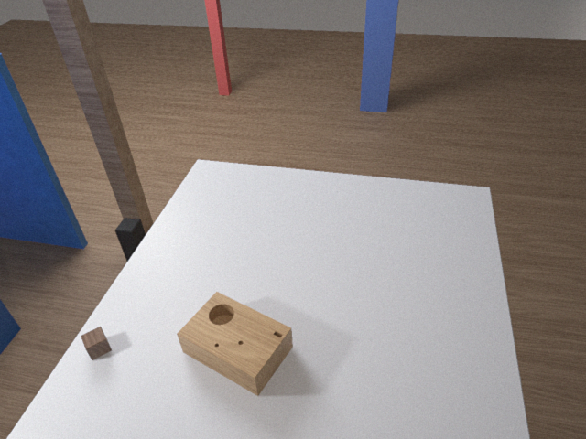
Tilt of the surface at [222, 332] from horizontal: 0°
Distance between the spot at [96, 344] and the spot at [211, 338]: 22 cm
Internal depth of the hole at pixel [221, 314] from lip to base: 3 cm
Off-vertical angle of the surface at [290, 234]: 90°
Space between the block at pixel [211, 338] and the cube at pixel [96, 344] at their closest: 14 cm
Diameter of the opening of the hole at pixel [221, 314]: 5 cm
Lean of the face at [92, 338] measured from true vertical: 90°
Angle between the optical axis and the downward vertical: 49°
